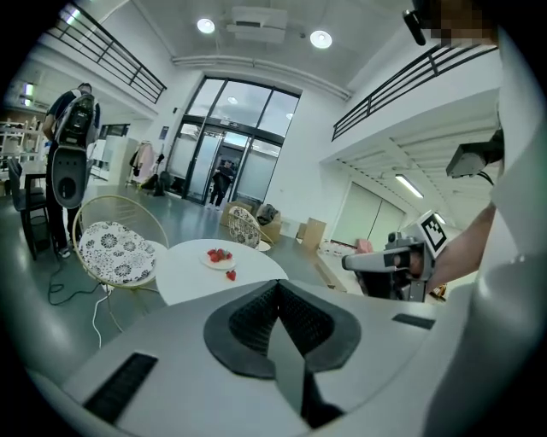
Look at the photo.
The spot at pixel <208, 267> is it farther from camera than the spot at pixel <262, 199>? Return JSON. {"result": false}
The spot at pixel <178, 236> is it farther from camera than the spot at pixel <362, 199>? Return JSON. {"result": false}
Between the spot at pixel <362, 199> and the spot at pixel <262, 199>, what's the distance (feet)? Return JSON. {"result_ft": 11.1}
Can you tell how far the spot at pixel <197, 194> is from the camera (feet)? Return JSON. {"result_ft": 12.2}
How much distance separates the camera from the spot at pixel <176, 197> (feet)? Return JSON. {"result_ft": 11.6}
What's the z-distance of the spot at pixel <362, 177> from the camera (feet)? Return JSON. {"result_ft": 12.4}
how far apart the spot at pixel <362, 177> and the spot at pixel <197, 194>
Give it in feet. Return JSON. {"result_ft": 17.9}
